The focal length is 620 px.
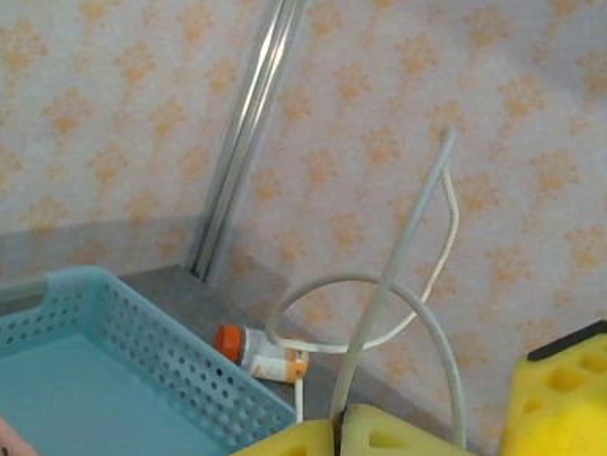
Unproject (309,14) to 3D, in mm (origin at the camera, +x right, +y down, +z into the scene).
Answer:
(9, -288, 832)

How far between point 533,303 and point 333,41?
1.383ft

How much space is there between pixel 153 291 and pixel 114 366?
0.19 m

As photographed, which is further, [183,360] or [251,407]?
[183,360]

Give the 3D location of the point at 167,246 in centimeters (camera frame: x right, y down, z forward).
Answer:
(-19.5, 2.7, 91.3)

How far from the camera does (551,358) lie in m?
0.16

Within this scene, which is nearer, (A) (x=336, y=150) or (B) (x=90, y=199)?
(B) (x=90, y=199)

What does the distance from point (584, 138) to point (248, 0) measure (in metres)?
0.45

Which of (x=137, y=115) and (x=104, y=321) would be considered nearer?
(x=104, y=321)

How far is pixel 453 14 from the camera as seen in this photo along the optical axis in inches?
28.78

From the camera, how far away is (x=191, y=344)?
615 millimetres

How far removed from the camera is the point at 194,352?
0.61 m

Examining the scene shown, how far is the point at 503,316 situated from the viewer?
2.426 ft

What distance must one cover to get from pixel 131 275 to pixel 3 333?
0.26 m

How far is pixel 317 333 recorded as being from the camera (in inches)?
34.93

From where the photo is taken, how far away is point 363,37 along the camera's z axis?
2.610 feet

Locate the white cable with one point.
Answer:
(390,292)

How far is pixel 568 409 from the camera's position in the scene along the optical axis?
13.9 centimetres
